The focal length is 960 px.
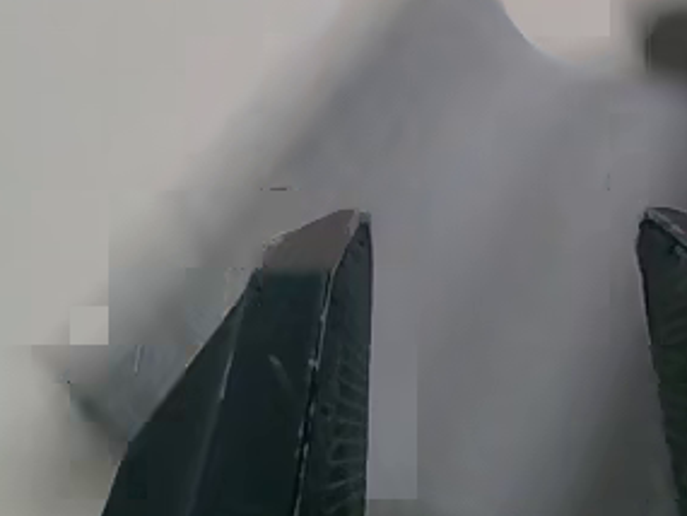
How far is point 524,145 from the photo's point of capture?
0.231 m

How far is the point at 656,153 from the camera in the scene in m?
0.221

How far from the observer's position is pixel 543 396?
0.182m

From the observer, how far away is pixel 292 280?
0.270 feet

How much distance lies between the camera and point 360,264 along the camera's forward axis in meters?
0.098

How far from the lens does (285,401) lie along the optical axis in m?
0.070

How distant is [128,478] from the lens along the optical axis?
69mm

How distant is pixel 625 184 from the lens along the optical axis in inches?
8.54
